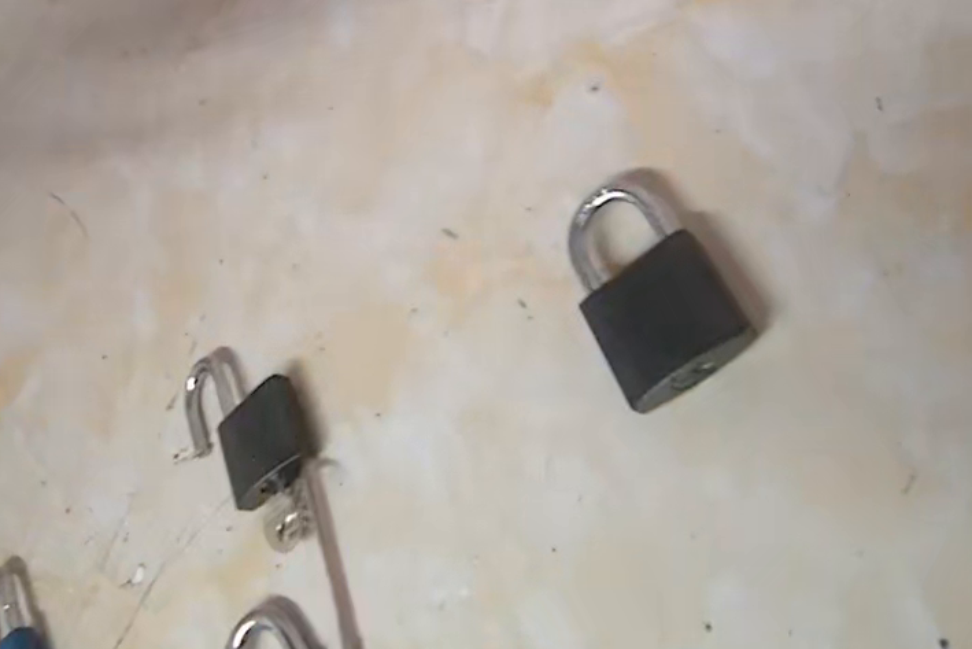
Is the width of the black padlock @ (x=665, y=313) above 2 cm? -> yep
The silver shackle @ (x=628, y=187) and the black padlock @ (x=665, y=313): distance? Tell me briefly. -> As the crow flies, the silver shackle @ (x=628, y=187) to the black padlock @ (x=665, y=313) is 3.8 cm.
